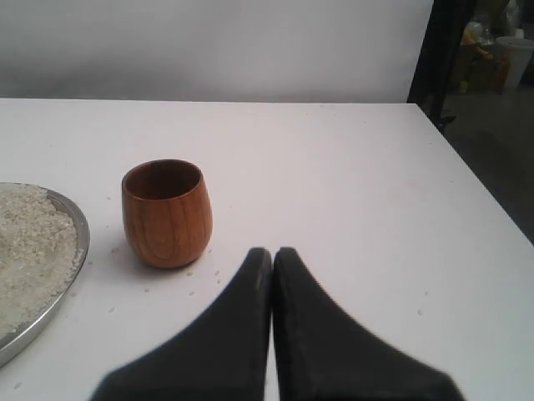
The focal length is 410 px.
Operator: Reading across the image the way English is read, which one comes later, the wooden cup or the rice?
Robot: the wooden cup
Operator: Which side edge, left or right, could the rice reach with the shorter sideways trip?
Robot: left
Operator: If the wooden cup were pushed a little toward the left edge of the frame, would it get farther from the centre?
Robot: yes
